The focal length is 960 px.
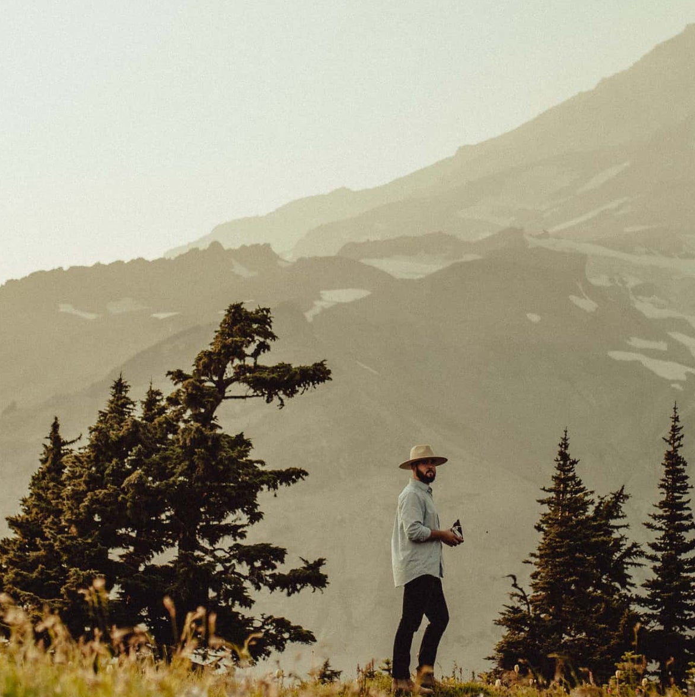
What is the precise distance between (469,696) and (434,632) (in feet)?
3.45

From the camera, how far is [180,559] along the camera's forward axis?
2203 cm

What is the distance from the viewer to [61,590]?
22.5 m

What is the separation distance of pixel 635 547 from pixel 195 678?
42823mm

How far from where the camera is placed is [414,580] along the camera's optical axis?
431 inches

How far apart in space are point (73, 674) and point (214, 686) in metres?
1.21

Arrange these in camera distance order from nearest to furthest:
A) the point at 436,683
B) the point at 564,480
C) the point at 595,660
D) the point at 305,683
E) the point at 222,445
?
the point at 305,683, the point at 436,683, the point at 222,445, the point at 595,660, the point at 564,480

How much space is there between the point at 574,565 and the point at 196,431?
85.2ft

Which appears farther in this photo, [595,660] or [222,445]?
[595,660]

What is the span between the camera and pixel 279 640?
63.6 feet

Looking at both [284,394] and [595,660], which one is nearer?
[284,394]

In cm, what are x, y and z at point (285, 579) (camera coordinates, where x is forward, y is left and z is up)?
(2275, 146, -550)

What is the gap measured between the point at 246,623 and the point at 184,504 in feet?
10.4

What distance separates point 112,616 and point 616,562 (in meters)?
29.0

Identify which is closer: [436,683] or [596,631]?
[436,683]

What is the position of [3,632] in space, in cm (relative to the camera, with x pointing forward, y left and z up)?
(1513, 529, -442)

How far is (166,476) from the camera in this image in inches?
891

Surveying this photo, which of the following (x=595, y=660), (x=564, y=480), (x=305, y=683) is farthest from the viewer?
(x=564, y=480)

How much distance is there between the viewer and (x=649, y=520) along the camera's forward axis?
193 feet

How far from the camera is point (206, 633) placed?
18.0 ft

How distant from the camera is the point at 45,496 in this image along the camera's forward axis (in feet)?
107

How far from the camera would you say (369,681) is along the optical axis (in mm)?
10807

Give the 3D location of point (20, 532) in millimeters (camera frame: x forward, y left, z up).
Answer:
(34401, 11415, -6487)
